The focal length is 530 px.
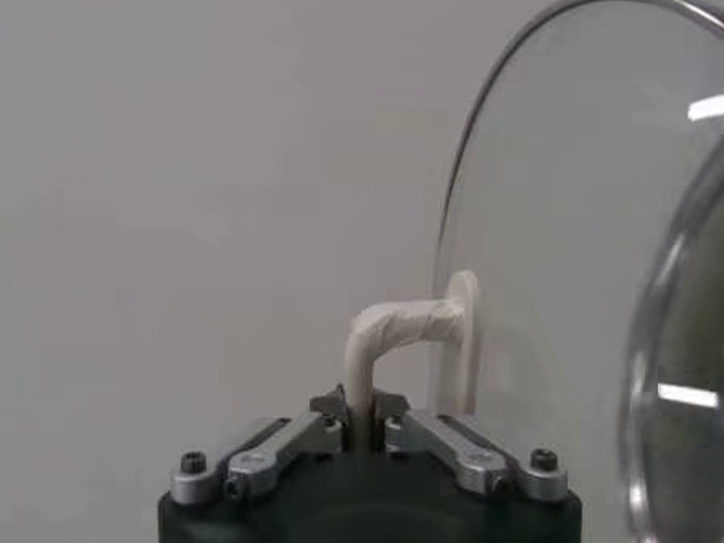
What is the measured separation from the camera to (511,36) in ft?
1.632

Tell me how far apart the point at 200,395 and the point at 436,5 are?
417 mm

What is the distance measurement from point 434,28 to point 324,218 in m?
0.204

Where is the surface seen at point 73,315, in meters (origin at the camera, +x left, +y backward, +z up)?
(0.265, -0.467, -0.040)

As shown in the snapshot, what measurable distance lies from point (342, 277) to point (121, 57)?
0.939 ft

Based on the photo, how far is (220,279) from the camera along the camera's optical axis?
46.4 centimetres

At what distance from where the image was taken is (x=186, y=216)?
1.528ft

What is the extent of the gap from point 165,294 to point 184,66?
207mm

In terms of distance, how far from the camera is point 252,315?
1.519ft

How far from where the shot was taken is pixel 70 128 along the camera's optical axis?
0.471m

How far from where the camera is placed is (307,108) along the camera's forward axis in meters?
0.479

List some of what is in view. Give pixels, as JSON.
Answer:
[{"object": "cover", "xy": [581, 268]}]

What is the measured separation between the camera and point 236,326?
46.3 cm

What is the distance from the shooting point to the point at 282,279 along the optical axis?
1.526 feet

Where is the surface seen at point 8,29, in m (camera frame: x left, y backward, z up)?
(0.337, -0.481, 0.231)
